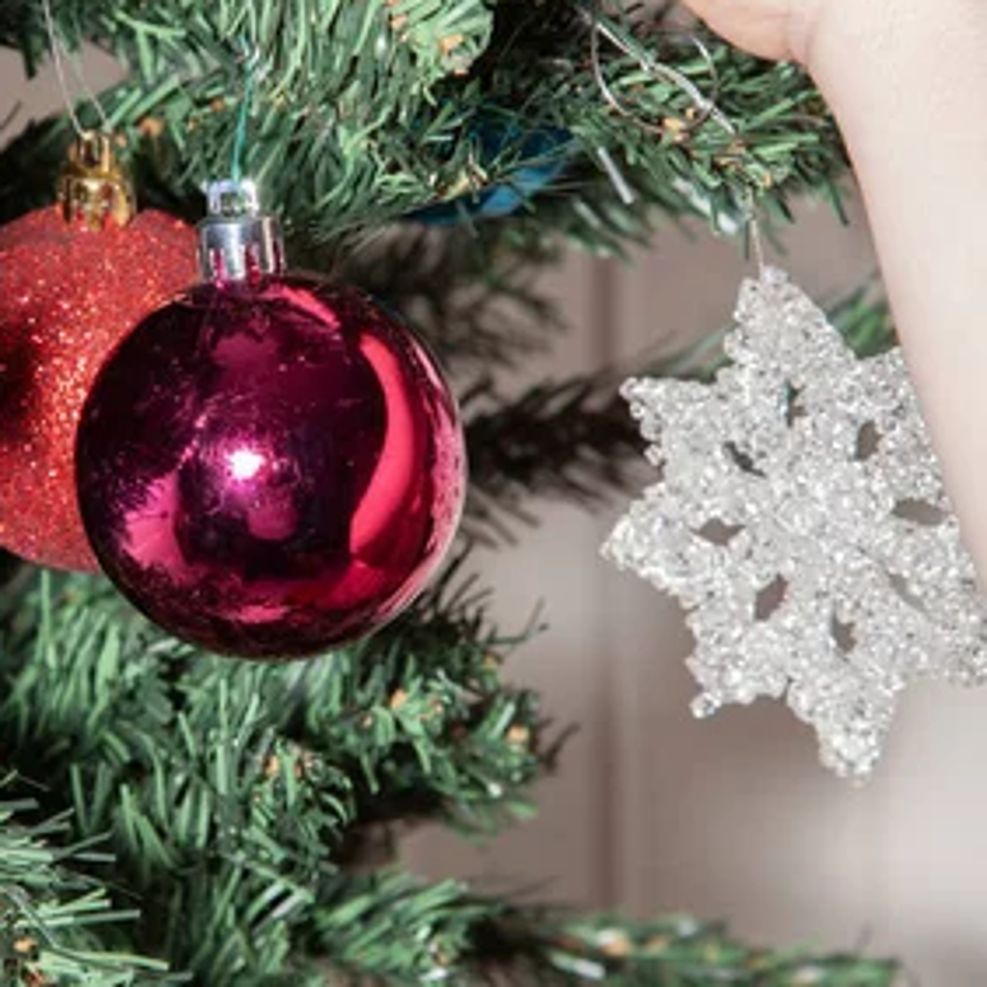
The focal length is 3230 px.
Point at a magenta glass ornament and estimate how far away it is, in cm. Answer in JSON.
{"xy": [271, 456], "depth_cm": 48.0}
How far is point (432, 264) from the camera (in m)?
0.66
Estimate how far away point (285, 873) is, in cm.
56.7
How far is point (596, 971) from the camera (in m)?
0.67
